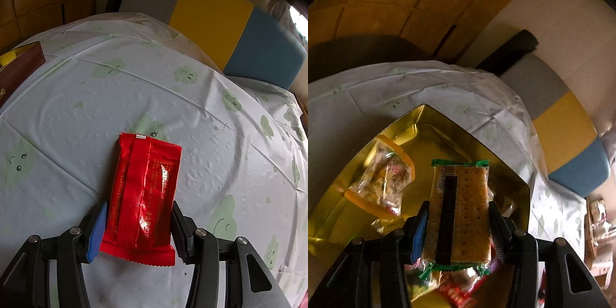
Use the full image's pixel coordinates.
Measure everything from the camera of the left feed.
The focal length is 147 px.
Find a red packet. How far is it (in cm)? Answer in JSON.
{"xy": [146, 196], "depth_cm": 11.2}
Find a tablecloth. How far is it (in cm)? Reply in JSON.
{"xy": [67, 117], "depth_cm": 15.1}
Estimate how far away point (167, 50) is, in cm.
25.2
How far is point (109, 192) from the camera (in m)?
0.127
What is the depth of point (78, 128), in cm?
14.8
